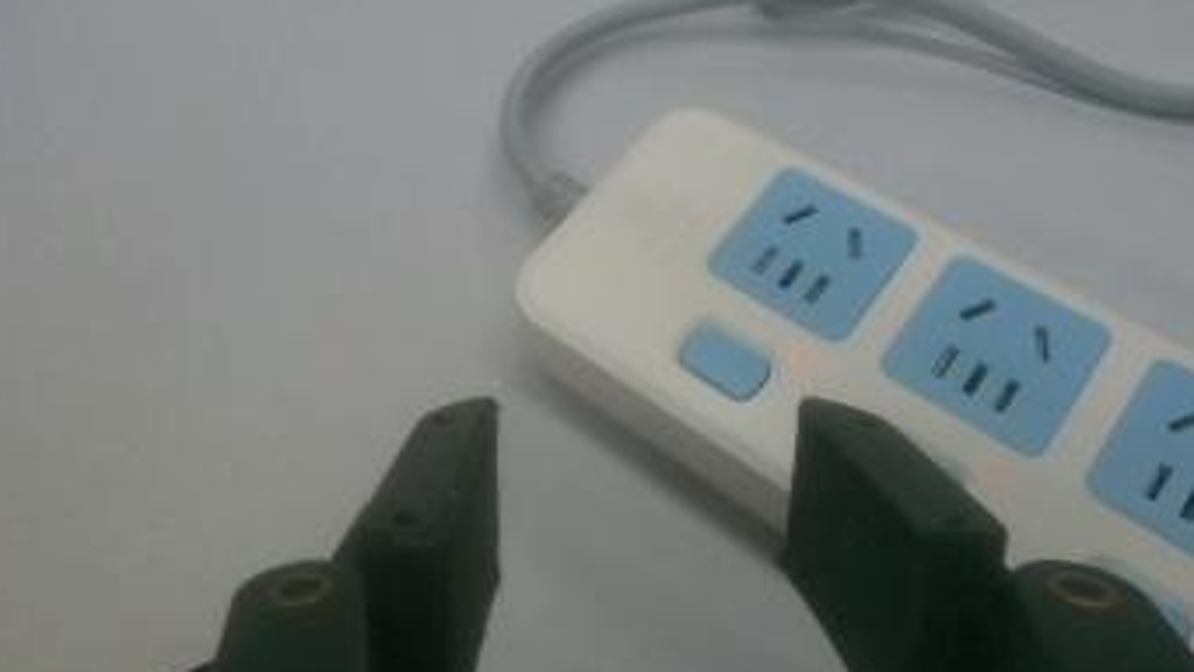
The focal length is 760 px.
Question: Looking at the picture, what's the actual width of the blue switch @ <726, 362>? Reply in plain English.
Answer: For the blue switch @ <726, 362>, the width is 12 mm.

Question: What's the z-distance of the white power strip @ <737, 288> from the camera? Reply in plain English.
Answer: The distance from the camera to the white power strip @ <737, 288> is 163 mm.

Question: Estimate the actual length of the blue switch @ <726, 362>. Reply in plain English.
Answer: The physical length of the blue switch @ <726, 362> comes to roughly 17 mm.

